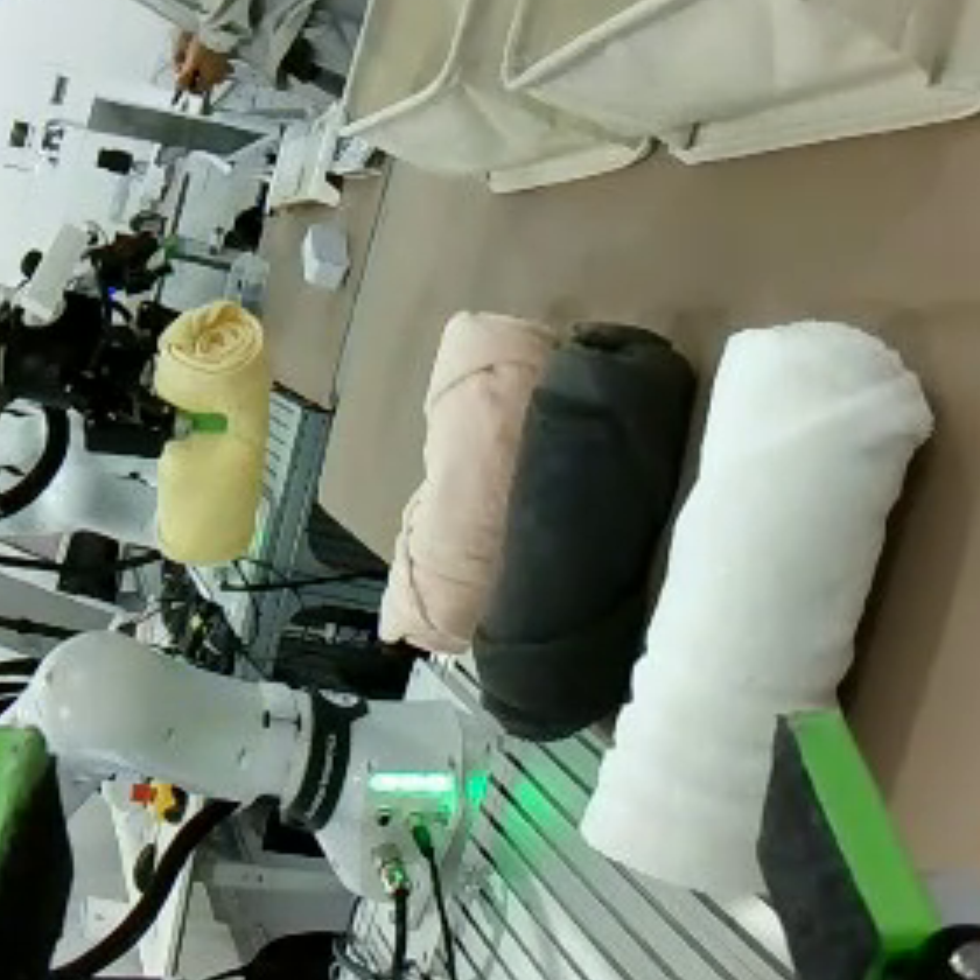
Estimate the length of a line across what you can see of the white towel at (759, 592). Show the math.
Physical span: about 20.9 cm
Edge pixels: (665, 876), (848, 328)
Apparent span = sqrt((848 - 665)^2 + (876 - 328)^2) = 578 px
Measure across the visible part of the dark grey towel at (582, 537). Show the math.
Physical span: about 20.6 cm
Edge pixels: (537, 736), (630, 330)
Apparent span = sqrt((630 - 537)^2 + (736 - 330)^2) = 417 px
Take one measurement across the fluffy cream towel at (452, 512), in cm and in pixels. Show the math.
Physical span: about 20.7 cm
Edge pixels: (419, 644), (504, 315)
Apparent span = sqrt((504 - 419)^2 + (644 - 315)^2) = 340 px
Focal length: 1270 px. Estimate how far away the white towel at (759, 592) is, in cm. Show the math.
Depth = focal length * physical span / apparent span = 1270 * 20.9 / 578 = 45.9 cm
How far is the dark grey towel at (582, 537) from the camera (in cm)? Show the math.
Depth = focal length * physical span / apparent span = 1270 * 20.6 / 417 = 62.7 cm
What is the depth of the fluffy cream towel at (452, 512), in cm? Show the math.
Depth = focal length * physical span / apparent span = 1270 * 20.7 / 340 = 77.3 cm
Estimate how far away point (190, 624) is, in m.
2.49
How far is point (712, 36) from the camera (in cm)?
49.0
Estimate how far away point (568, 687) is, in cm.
61.1
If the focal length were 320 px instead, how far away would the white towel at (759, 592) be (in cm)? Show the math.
Depth = focal length * physical span / apparent span = 320 * 20.9 / 578 = 11.6 cm
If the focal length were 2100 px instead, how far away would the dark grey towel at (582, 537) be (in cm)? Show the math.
Depth = focal length * physical span / apparent span = 2100 * 20.6 / 417 = 103.7 cm
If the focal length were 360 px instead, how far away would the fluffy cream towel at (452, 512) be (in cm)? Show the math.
Depth = focal length * physical span / apparent span = 360 * 20.7 / 340 = 21.9 cm
